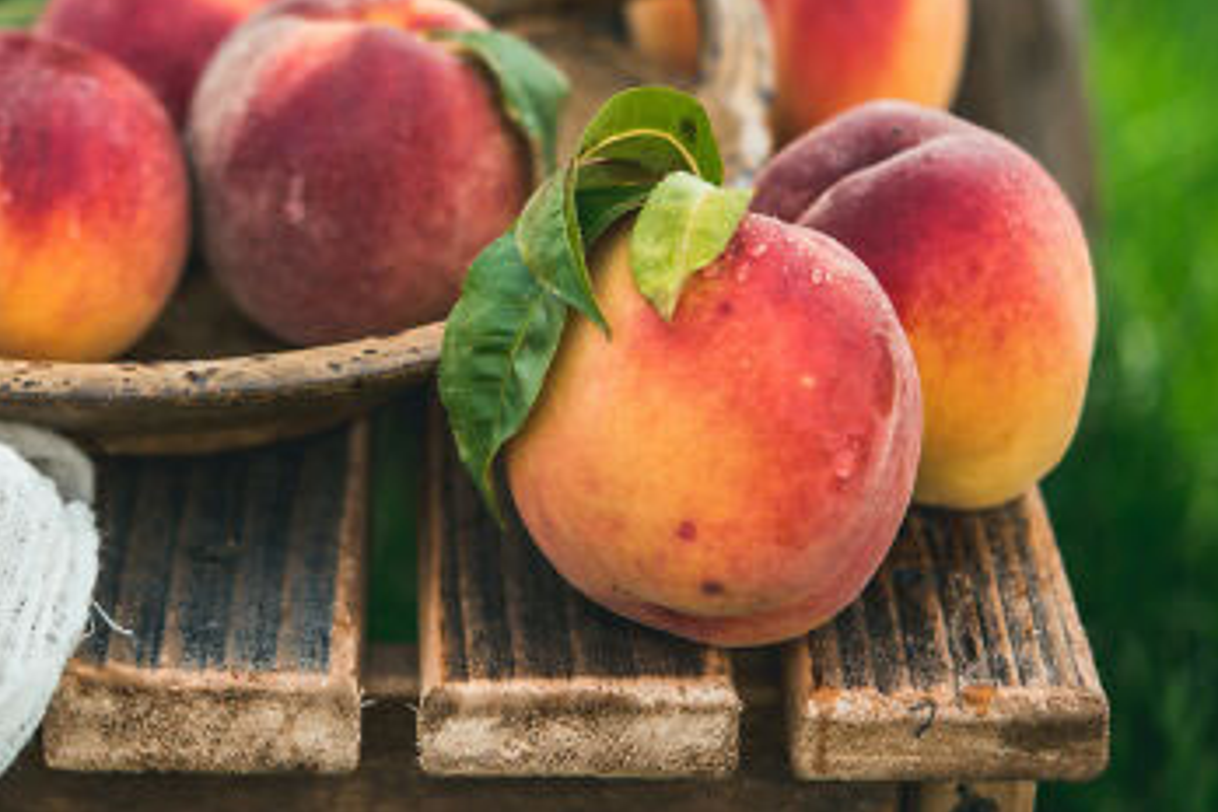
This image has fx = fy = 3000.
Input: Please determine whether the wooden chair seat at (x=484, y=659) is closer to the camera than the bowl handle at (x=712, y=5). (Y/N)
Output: Y
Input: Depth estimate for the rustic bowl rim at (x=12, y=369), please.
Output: around 56.5 cm
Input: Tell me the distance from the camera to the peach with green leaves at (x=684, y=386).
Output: around 51.7 cm
